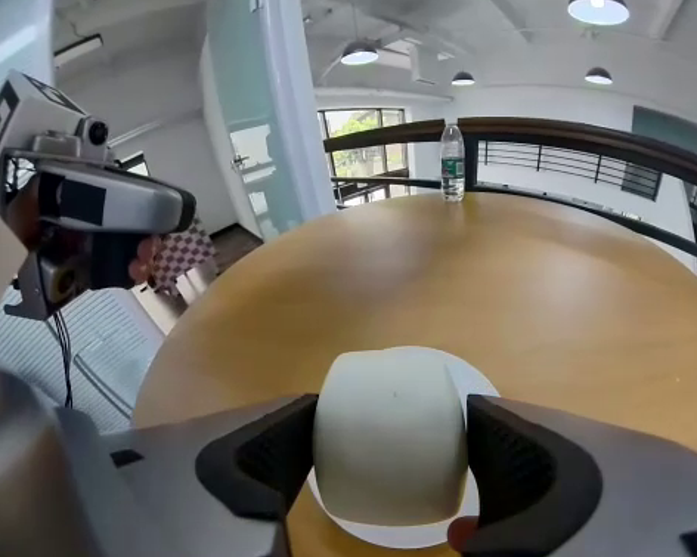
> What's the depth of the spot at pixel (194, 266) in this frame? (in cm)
~189.5 centimetres.
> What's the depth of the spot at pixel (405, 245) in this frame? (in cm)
~39.4 centimetres.
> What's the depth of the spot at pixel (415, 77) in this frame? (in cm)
~305.7 centimetres.
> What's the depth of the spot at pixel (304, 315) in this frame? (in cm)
~29.2 centimetres.
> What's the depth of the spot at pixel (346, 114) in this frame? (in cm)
~451.6 centimetres.
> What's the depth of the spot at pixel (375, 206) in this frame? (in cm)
~63.3 centimetres.
